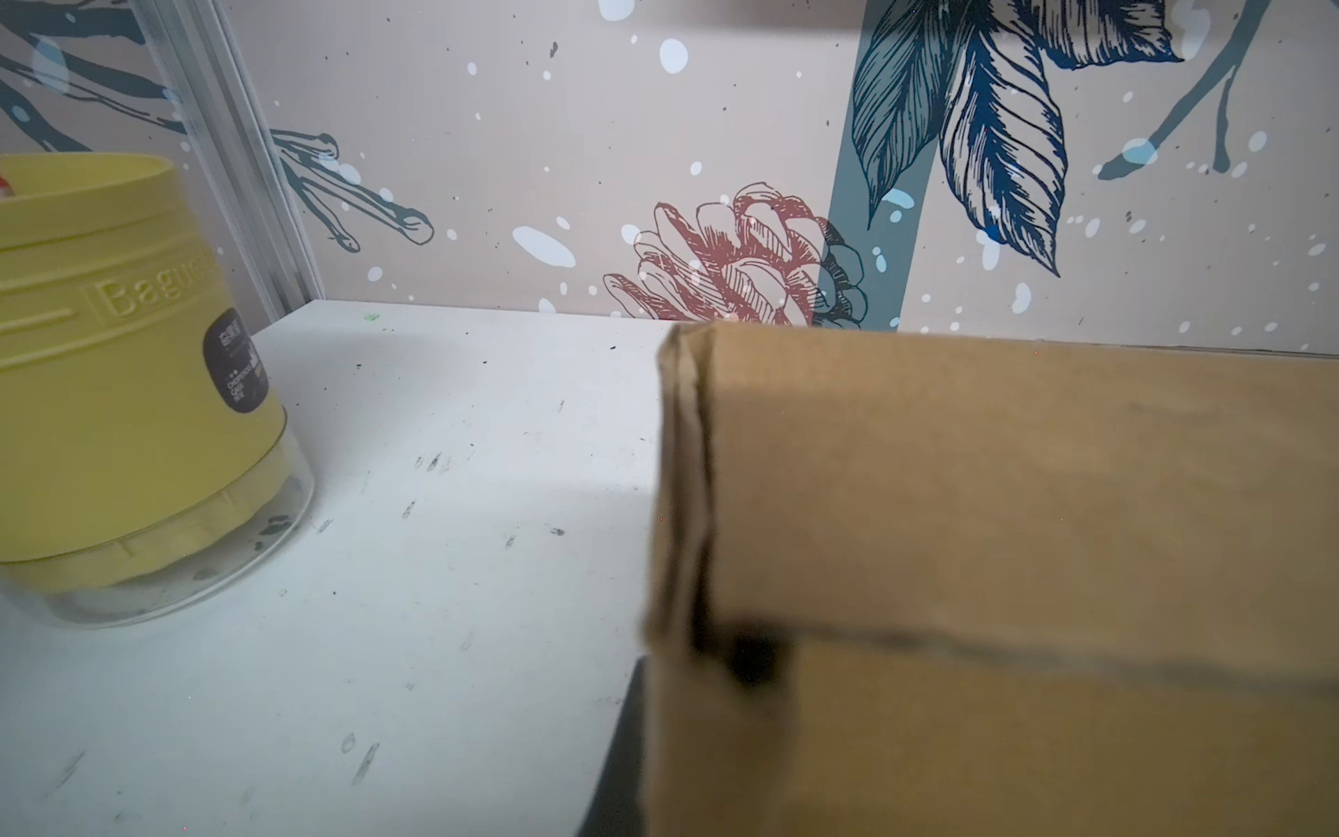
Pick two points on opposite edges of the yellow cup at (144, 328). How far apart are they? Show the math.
Real span ≈ 15.9 cm
Edges: (144, 155), (144, 574)
Apparent span = 574 − 155 = 419 px
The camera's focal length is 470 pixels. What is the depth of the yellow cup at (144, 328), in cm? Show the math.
Distance = focal length × real span ÷ apparent span = 470 × 15.9 ÷ 419 = 17.8 cm
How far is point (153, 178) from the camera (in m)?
0.168
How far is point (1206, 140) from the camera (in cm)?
39.5
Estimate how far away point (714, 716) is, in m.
0.078
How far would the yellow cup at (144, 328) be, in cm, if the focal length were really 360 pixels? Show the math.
Distance = focal length × real span ÷ apparent span = 360 × 15.9 ÷ 419 = 13.7 cm
